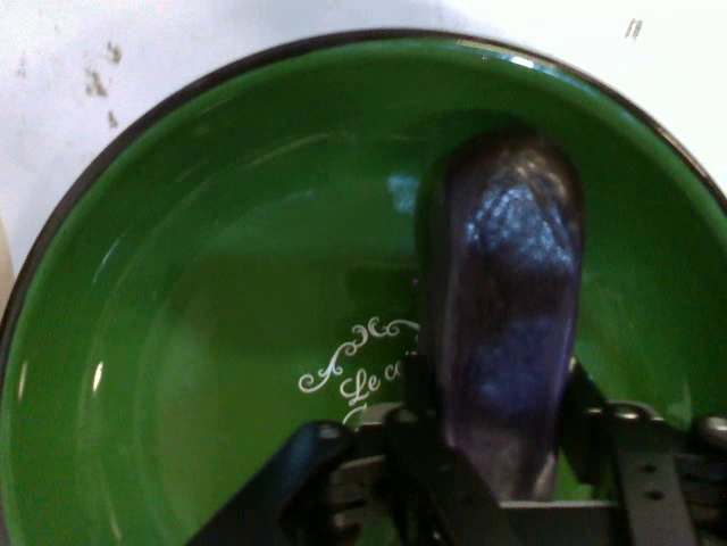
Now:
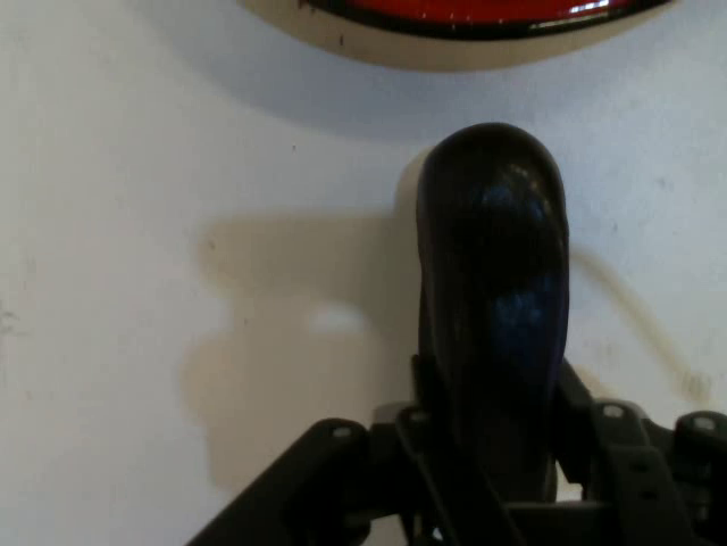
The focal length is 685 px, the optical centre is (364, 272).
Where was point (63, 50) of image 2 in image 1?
out of view
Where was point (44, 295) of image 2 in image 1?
out of view
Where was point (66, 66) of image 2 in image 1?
out of view
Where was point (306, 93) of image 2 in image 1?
out of view
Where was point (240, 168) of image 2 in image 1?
out of view
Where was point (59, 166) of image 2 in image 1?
out of view
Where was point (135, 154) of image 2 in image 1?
out of view
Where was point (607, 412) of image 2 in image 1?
on the gripper
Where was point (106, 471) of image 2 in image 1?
out of view
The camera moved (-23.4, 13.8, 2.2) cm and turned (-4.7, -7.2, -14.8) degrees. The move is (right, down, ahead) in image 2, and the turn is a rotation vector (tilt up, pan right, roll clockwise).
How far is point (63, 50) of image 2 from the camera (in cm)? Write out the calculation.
Same point in image 1: out of view, so can't triangulate
Depth ≈ 23.6 cm
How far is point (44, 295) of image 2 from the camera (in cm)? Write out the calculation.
Same point in image 1: out of view, so can't triangulate
Depth ≈ 24.3 cm
